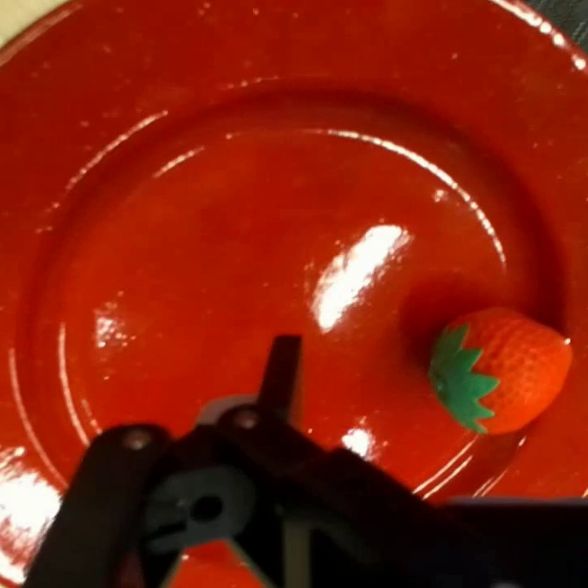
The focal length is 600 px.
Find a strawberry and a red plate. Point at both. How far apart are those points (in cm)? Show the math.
Strawberry: at (501, 362), depth ≈ 19.3 cm
Red plate: at (211, 176), depth ≈ 18.4 cm
Offset in the image plane ≈ 10.8 cm
Depth offset = 19.3 - 18.4 = 0.9 cm
Distance = √(offset in the image plane² + depth offset²) = √(10.8² + 0.9²) = 10.8 cm
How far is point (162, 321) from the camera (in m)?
0.201
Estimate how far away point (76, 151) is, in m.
0.163
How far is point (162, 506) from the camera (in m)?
0.103
